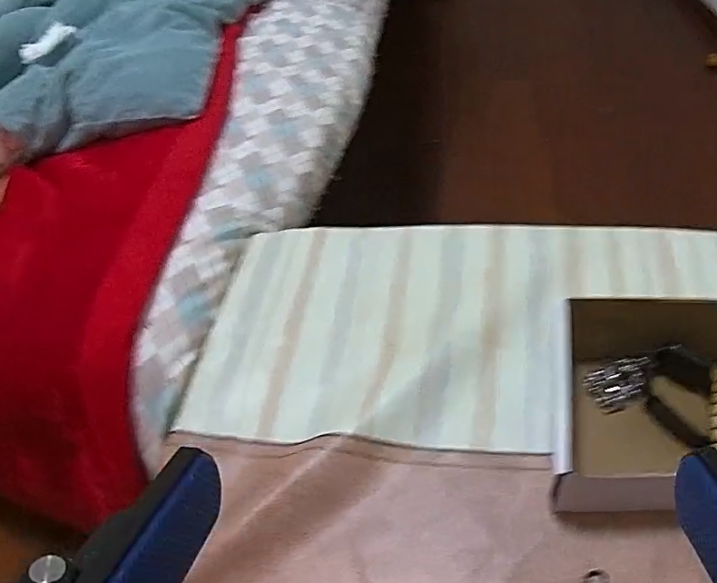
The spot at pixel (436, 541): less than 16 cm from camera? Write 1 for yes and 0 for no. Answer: 0
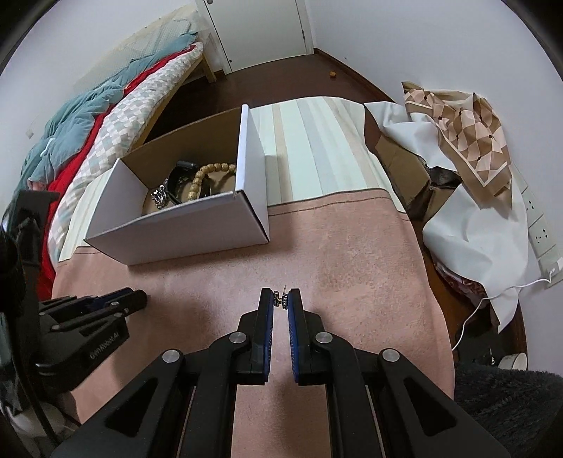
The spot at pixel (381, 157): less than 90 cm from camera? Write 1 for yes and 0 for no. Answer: 1
